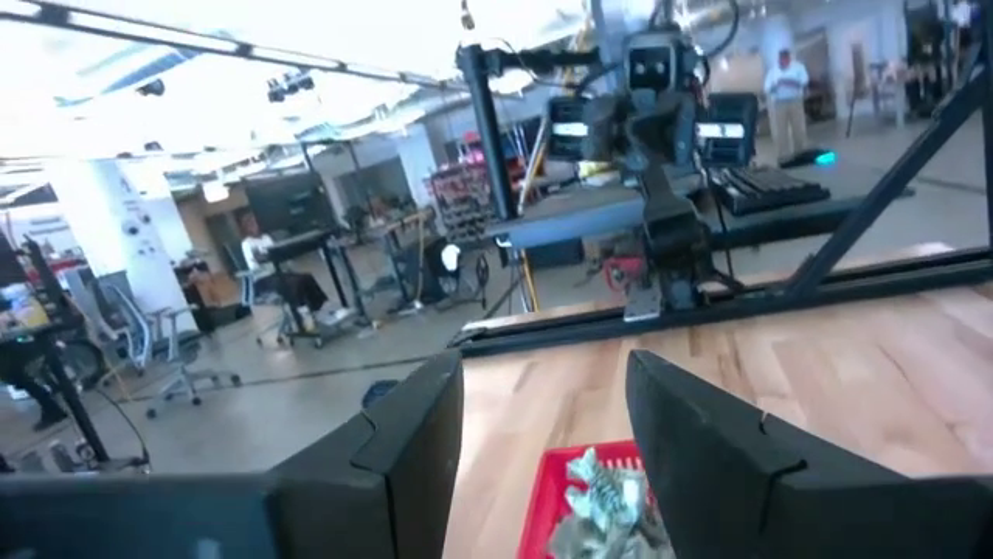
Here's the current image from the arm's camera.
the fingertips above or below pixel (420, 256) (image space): Below.
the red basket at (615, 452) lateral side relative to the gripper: Right.
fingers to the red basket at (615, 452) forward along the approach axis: 20.9cm.
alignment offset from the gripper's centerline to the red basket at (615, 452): Right by 7.3cm / down by 18.8cm.
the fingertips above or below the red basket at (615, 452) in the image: Above.
